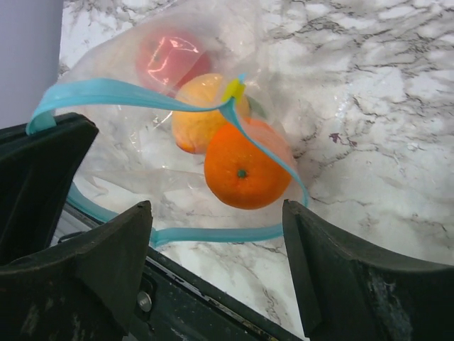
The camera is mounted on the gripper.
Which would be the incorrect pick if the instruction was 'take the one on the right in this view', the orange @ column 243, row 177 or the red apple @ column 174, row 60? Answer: the red apple
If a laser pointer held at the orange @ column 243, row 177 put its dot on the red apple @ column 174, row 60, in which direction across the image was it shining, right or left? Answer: left
